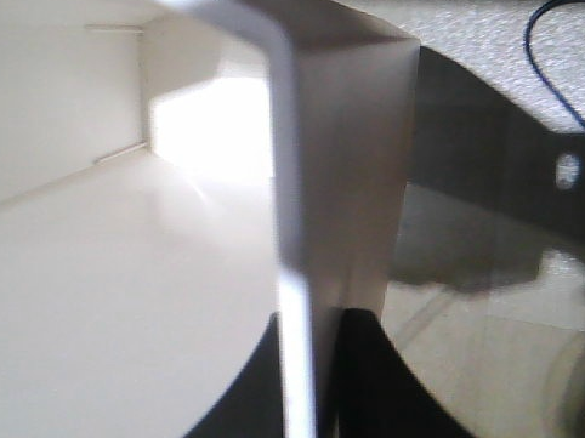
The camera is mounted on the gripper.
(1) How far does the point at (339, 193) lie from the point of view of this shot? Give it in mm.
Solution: 121 millimeters or so.
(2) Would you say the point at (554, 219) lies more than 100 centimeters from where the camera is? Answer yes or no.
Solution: no
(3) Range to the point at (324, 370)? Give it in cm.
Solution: 9.6 centimeters.
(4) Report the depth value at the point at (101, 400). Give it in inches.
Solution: It's 10.5 inches away.
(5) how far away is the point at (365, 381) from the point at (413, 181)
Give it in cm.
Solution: ~65.1 centimeters
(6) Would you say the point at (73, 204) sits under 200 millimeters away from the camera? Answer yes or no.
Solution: no
